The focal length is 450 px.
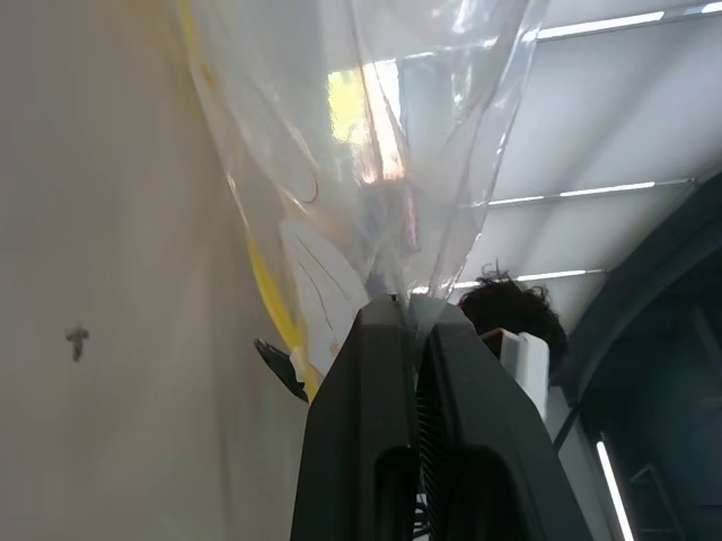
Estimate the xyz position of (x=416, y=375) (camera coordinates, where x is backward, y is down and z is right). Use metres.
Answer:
(-0.079, 0.018, 0.010)

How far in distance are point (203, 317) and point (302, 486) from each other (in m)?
0.14

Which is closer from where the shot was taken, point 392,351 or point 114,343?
point 392,351

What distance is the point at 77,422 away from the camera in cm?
11.5

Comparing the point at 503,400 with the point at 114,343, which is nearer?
the point at 503,400

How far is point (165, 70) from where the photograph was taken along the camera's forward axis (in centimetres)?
17.5

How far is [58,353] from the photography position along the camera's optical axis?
0.11 meters

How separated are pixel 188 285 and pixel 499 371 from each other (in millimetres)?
141

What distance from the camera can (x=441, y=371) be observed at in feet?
0.23

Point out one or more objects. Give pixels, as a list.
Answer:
- film (372, 147)

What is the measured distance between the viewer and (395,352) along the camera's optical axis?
2.85 inches

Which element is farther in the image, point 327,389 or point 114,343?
point 114,343

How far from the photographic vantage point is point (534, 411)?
0.215 feet

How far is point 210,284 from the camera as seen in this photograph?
19.7 cm

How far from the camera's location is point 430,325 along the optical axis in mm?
81

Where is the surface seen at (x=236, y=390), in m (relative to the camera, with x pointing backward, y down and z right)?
(-0.212, 0.056, -0.058)

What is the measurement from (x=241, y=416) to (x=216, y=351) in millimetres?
41
